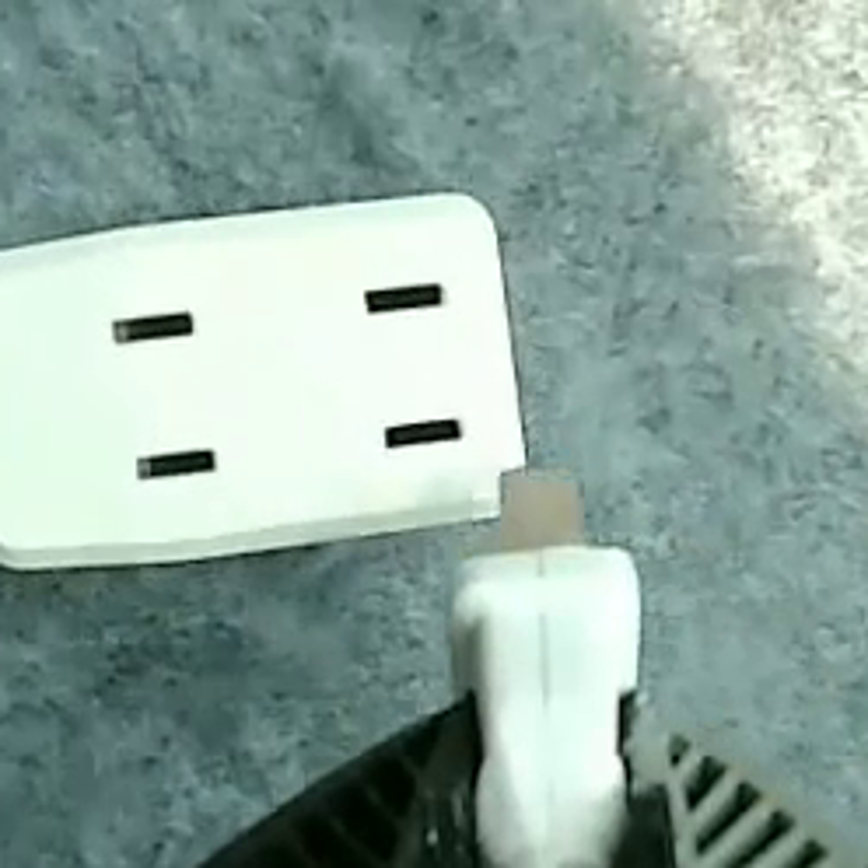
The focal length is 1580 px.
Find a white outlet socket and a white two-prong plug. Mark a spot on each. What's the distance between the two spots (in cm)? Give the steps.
White outlet socket: pixel (222, 376), depth ≈ 14.0 cm
White two-prong plug: pixel (551, 687), depth ≈ 12.3 cm
Offset across the image ≈ 3.9 cm
Depth offset = 14.0 - 12.3 = 1.7 cm
Straight-line distance = √(offset across the image² + depth offset²) = √(3.9² + 1.7²) = 4.3 cm
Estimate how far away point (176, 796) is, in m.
0.179
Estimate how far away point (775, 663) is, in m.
0.191
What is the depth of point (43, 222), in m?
0.151
